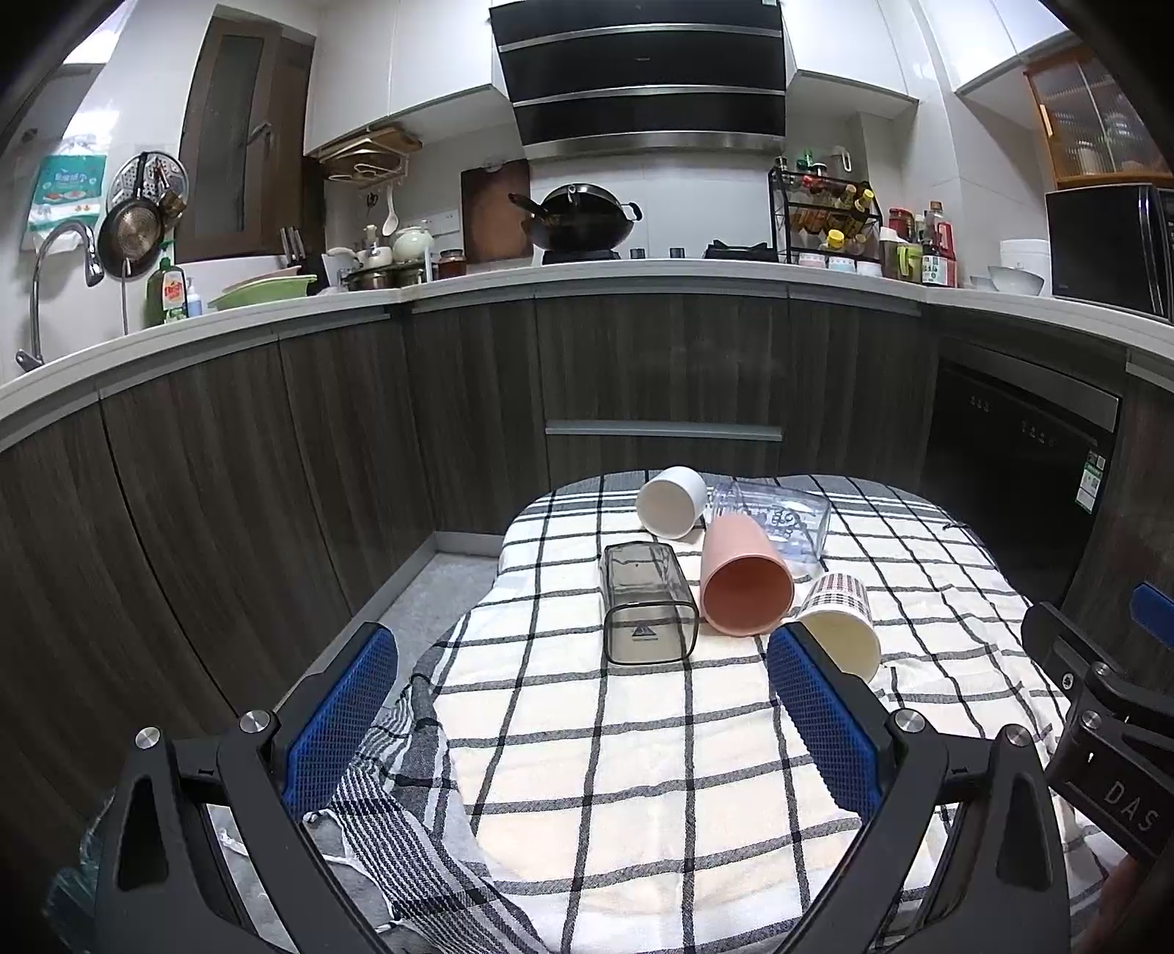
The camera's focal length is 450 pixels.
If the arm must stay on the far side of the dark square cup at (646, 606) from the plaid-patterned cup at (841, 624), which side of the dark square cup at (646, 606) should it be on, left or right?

Left

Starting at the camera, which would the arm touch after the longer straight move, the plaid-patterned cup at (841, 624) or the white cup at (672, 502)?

The white cup

